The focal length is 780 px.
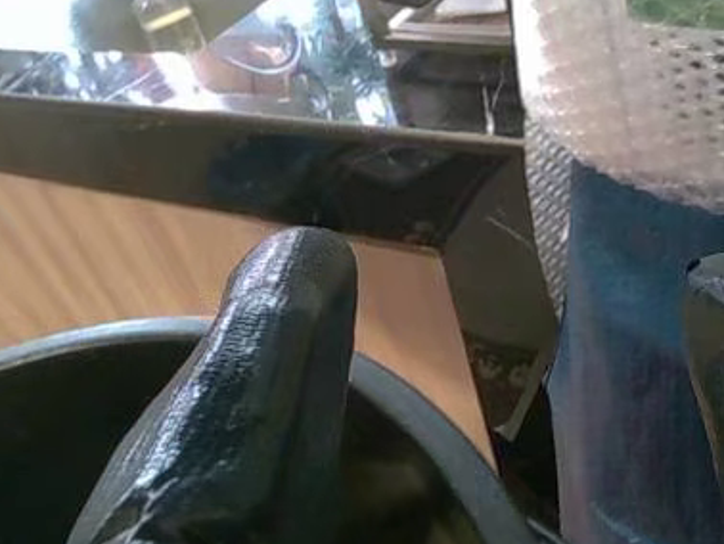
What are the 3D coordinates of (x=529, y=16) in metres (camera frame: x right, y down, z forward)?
(0.053, -0.082, 0.238)

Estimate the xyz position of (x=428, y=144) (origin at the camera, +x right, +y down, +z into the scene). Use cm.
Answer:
(3.9, -7.5, 45.4)

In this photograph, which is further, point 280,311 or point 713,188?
point 713,188

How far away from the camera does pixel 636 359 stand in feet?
1.06

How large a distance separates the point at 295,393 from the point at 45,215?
0.80m

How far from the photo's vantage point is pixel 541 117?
28.2 cm

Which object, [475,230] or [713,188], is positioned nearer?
[713,188]

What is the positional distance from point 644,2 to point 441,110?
0.28 meters

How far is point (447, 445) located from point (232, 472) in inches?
4.60

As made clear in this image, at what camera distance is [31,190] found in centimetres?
81.2

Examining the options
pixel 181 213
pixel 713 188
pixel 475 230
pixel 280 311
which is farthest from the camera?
pixel 181 213

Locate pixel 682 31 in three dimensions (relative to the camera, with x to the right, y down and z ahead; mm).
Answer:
(84, -63, 192)

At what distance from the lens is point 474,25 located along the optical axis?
48.8 cm

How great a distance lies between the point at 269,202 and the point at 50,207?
306 mm

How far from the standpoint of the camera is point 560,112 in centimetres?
25.7

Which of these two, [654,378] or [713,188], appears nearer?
[713,188]

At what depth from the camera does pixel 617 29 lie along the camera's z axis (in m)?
0.20

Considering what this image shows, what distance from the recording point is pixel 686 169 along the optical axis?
226 mm

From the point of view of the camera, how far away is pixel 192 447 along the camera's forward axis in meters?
0.07

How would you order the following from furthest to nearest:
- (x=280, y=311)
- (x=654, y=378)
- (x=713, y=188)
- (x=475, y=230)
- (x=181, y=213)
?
(x=181, y=213)
(x=475, y=230)
(x=654, y=378)
(x=713, y=188)
(x=280, y=311)

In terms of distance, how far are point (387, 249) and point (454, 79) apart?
0.12m

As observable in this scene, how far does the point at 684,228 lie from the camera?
0.839 ft

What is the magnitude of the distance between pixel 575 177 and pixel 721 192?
8.3 cm
